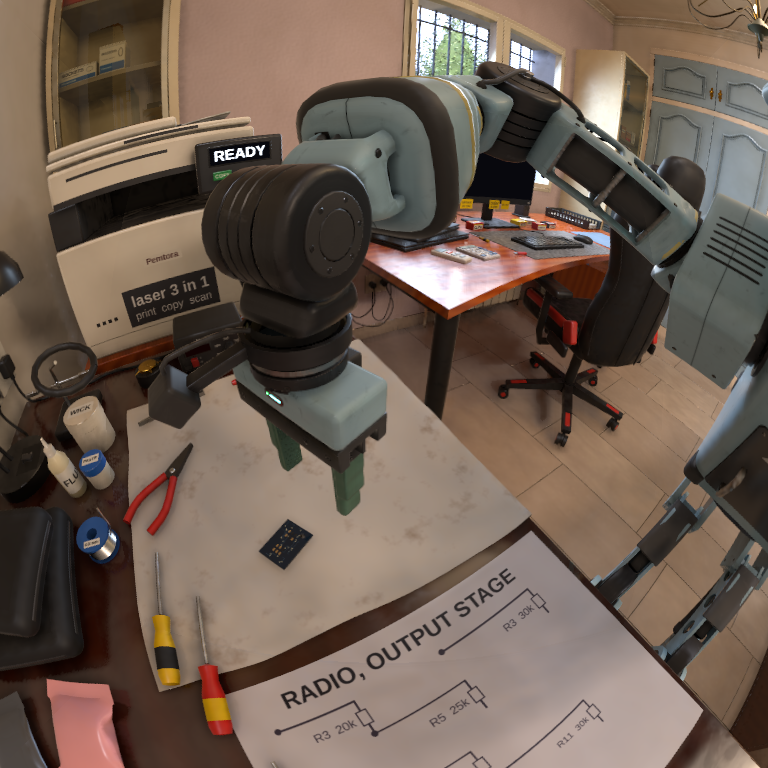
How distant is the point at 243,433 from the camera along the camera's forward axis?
1.497 ft

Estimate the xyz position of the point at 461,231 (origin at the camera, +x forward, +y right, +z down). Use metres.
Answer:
(1.316, 0.312, -0.614)

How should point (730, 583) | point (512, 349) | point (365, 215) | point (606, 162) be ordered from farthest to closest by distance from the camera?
point (512, 349) → point (730, 583) → point (606, 162) → point (365, 215)

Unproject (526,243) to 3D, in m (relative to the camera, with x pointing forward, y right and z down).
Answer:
(1.281, 0.576, -0.568)

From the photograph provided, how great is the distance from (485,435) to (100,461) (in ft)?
4.657

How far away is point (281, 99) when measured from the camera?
1.129m

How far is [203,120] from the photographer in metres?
0.493

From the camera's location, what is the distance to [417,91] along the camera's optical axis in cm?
14.4

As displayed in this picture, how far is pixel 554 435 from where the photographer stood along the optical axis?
59.31 inches

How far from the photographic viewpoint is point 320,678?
22.8 centimetres

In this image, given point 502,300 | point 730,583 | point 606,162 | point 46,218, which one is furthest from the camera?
point 502,300

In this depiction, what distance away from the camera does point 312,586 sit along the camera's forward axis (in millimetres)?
299

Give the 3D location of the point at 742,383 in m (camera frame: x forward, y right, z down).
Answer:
(0.335, 0.532, -0.001)

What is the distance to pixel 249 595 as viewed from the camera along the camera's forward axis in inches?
11.19

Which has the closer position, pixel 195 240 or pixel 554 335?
pixel 195 240

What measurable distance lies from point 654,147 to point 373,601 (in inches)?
131.90

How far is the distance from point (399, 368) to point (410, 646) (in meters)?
1.658

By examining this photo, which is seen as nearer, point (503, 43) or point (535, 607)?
point (535, 607)

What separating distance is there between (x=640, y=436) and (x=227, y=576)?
1.907m

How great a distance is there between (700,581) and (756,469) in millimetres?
1163

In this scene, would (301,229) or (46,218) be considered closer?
(301,229)

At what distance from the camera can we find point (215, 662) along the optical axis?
224 millimetres

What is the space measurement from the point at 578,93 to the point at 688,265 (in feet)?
8.899
